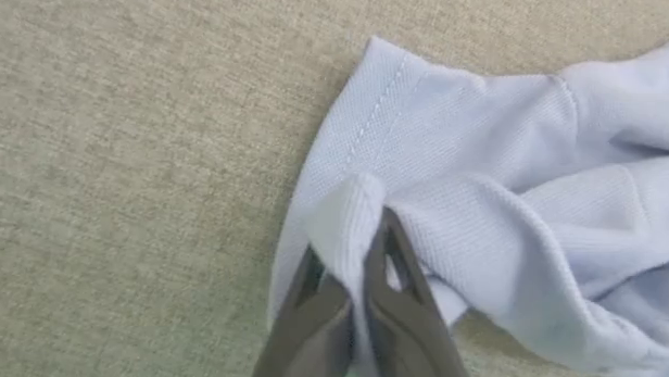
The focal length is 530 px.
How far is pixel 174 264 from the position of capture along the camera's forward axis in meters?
0.128

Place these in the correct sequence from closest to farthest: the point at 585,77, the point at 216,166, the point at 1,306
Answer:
the point at 1,306
the point at 216,166
the point at 585,77

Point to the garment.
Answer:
(623,174)

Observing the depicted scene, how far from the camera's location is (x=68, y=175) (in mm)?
122

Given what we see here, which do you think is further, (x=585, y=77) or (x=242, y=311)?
(x=585, y=77)

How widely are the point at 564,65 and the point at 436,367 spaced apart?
15.2 cm

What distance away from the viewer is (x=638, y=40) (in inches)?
8.17

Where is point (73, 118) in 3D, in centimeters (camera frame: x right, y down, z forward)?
(-6.1, -1.6, 12.4)

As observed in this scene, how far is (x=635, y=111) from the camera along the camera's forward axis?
0.587ft

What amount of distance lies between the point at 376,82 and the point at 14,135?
0.091 meters

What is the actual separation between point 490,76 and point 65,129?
12.6 cm

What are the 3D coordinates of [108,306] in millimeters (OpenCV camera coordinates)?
(-52, 27, 122)

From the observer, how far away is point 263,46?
0.145 m

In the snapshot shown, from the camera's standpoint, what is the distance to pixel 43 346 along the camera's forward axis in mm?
116

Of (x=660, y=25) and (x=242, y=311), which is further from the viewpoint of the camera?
(x=660, y=25)

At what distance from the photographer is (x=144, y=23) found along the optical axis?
134 mm

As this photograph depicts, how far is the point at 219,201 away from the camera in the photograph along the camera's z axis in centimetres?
13.4

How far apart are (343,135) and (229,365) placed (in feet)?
0.218
